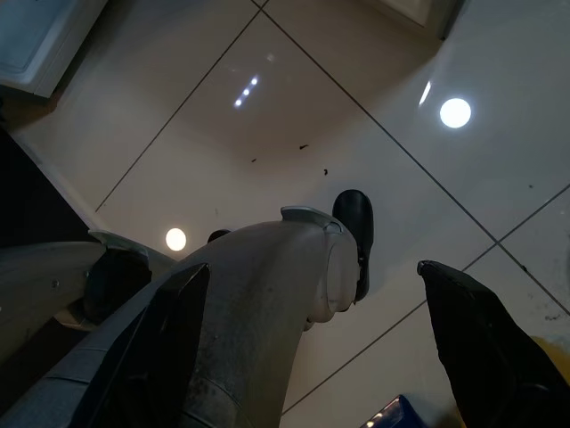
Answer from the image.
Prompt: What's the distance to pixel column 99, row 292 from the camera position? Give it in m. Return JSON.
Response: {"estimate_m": 0.359}

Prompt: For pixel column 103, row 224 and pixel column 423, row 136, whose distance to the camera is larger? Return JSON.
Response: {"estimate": "pixel column 103, row 224"}

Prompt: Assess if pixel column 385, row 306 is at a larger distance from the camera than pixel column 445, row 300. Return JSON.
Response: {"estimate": true}

